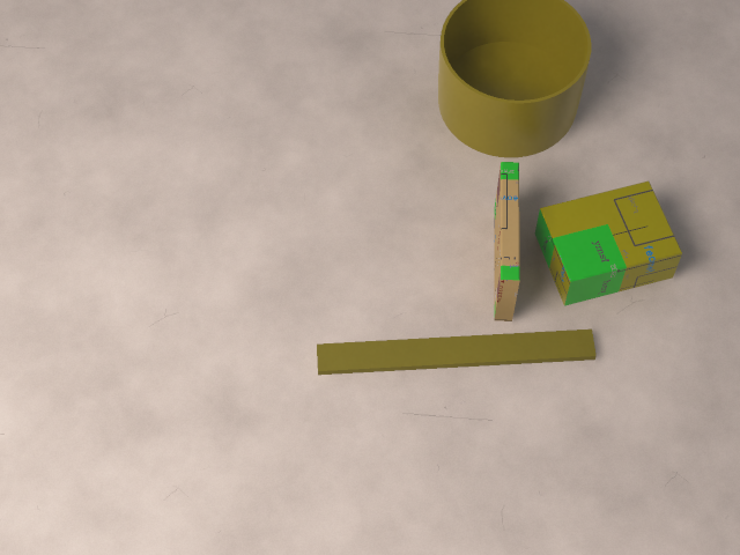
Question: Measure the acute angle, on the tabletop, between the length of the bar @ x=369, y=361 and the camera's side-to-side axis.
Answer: 3 degrees.

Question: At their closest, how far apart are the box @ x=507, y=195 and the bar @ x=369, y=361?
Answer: 11 millimeters.

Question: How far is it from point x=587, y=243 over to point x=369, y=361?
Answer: 162 millimeters.

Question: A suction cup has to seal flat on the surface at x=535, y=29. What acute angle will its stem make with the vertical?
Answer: 89 degrees.

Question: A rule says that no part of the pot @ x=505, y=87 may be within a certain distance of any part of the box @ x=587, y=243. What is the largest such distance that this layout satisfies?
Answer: 61 millimeters.

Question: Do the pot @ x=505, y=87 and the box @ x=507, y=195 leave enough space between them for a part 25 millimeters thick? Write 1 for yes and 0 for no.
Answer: 1

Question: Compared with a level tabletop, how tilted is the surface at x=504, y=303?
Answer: 90 degrees.

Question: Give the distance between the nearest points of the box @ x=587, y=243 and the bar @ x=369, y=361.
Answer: 20 millimeters.

